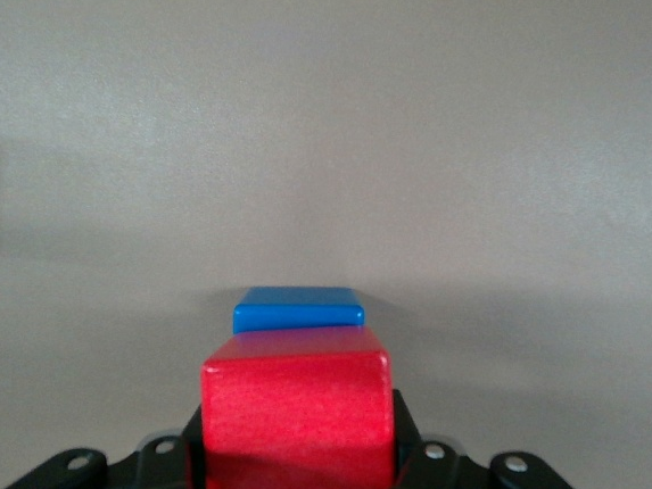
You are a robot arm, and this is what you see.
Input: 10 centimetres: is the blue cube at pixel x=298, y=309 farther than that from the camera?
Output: yes
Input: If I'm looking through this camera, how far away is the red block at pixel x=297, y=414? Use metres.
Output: 0.117 metres
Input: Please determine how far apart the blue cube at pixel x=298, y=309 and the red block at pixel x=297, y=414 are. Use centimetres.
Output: 5.7 centimetres
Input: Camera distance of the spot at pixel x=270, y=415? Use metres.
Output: 0.117 metres
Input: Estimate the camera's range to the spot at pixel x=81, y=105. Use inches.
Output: 8.2 inches
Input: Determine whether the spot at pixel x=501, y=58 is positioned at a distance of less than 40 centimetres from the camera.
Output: yes
